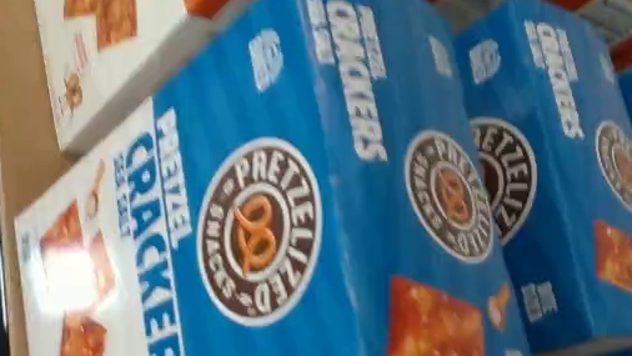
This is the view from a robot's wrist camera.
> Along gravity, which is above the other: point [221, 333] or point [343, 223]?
point [343, 223]
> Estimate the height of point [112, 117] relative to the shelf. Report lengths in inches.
roughly 2.0 inches
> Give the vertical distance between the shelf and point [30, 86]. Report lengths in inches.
roughly 0.0 inches
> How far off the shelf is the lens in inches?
roughly 13.5 inches
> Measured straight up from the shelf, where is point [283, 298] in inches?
roughly 7.3 inches
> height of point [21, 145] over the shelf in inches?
roughly 0.0 inches
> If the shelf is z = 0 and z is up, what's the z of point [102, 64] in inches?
roughly 2.5 inches
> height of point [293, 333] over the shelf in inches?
roughly 7.3 inches
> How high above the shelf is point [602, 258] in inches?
roughly 8.4 inches
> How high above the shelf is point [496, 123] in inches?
roughly 7.6 inches
